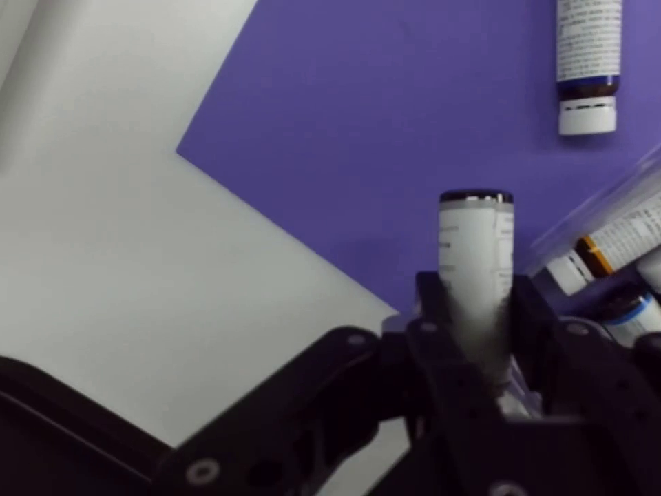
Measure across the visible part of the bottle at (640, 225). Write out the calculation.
True size ≈ 2.0 cm
Opposite edges: (628, 204), (654, 247)
Size in pixels = sqrt((654 - 628)^2 + (247 - 204)^2) = 50 px
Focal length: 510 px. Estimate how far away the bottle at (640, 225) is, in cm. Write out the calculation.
Depth = focal length * true size / size in pixels = 510 * 2.0 / 50 = 20.4 cm
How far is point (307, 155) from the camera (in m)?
0.244
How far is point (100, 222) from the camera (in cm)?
26.9
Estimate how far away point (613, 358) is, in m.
0.109
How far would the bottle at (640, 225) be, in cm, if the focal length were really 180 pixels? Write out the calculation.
Depth = focal length * true size / size in pixels = 180 * 2.0 / 50 = 7.2 cm
